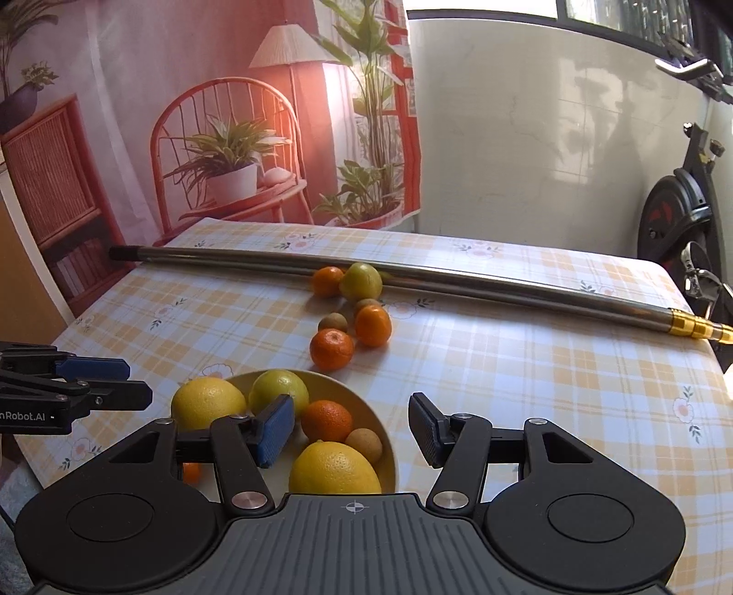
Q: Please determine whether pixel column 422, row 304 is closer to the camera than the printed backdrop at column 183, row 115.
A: Yep
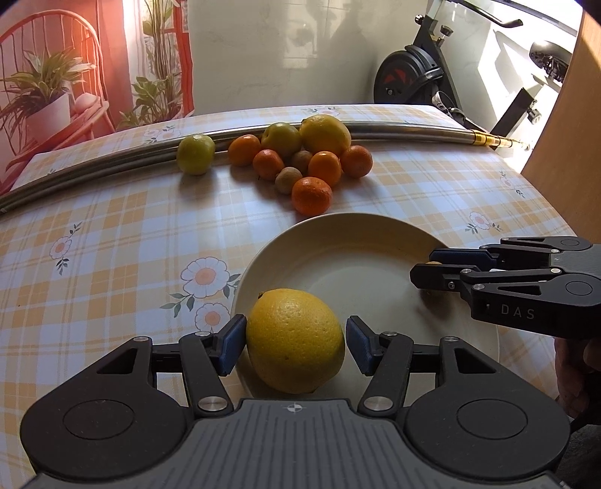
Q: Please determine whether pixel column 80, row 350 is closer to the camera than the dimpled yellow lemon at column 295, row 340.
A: Nope
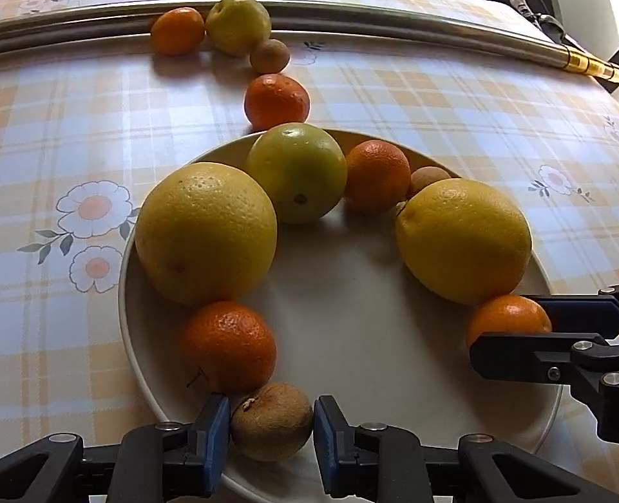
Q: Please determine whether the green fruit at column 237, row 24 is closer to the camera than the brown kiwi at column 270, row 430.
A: Nope
